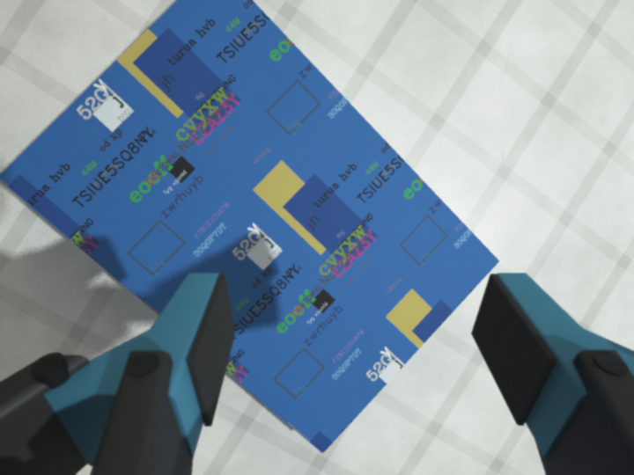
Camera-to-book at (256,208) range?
The depth is 17.4 cm.
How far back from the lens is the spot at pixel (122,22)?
Maybe 18.6 cm.
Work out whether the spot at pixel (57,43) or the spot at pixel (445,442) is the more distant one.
The spot at pixel (445,442) lies farther out.
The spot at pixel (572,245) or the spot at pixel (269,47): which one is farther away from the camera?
The spot at pixel (572,245) is further away.
